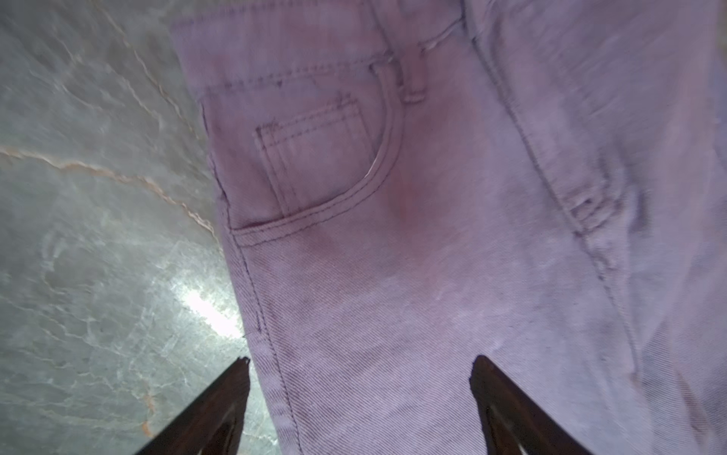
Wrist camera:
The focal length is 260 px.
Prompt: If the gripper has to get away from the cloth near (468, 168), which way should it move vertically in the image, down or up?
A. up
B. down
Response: B.

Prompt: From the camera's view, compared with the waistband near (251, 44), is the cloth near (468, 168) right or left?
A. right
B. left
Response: A.

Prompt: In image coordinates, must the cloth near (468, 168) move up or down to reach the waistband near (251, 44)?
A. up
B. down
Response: A.

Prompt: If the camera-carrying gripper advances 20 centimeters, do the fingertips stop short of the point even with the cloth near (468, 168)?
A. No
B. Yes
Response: A.

